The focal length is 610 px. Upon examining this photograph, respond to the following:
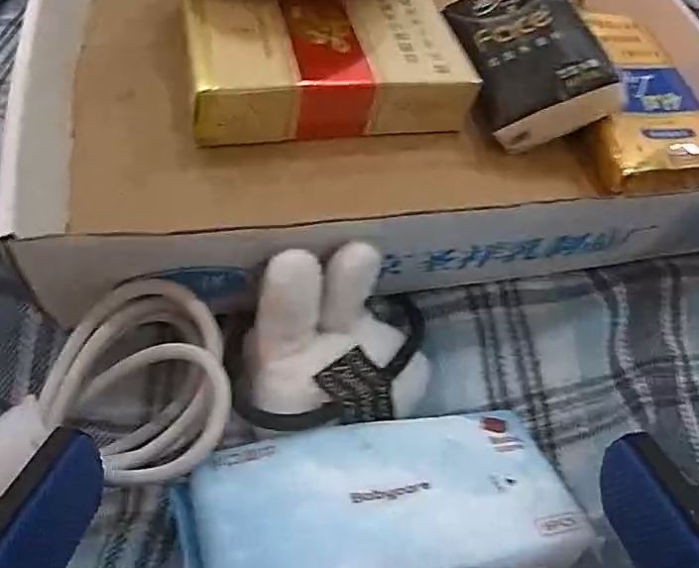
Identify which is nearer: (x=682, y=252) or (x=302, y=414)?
(x=302, y=414)

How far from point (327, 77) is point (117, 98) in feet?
0.232

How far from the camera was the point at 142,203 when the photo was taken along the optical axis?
16.6cm

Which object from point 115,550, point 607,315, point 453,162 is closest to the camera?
point 115,550

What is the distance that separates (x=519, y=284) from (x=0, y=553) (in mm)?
148

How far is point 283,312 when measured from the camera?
0.407 feet

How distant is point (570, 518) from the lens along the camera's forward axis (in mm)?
108

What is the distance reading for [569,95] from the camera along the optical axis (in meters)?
0.181

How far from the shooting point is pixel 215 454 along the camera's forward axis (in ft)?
0.378

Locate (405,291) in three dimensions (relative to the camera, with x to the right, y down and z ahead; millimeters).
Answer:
(15, 2, 165)

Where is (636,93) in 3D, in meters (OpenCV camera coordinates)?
(0.108, -0.071, 0.204)

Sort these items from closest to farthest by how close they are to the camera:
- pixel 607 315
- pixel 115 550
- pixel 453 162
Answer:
pixel 115 550
pixel 607 315
pixel 453 162

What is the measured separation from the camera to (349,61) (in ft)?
0.576

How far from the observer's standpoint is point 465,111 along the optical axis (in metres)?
0.193

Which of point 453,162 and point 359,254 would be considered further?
point 453,162

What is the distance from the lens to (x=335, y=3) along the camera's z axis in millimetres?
189

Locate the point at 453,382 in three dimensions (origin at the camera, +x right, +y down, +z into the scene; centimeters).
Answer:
(2.7, 2.6, 15.7)

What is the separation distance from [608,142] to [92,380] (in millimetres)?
175

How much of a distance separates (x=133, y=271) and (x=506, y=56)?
14.4 centimetres

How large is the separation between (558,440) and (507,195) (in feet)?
0.263

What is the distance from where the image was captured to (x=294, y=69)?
0.169 meters

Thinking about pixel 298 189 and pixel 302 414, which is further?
pixel 298 189
